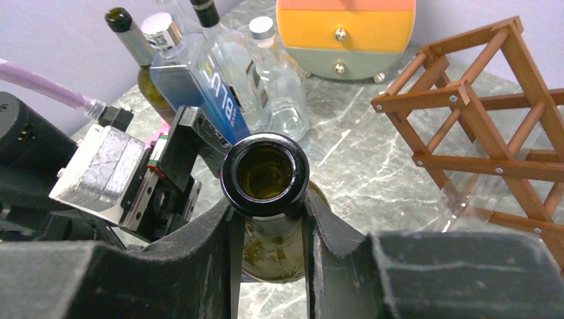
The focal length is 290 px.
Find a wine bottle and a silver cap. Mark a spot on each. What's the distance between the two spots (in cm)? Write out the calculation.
Wine bottle: at (265, 169), depth ≈ 11.7 cm
Silver cap: at (261, 26), depth ≈ 38.0 cm
Difference across the image ≈ 18.1 cm
Depth difference = 38.0 − 11.7 = 26.3 cm
Total distance = √(difference across the image² + depth difference²) = √(18.1² + 26.3²) = 31.9 cm
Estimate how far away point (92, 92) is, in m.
0.667
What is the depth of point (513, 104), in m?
0.382
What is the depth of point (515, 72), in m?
0.343
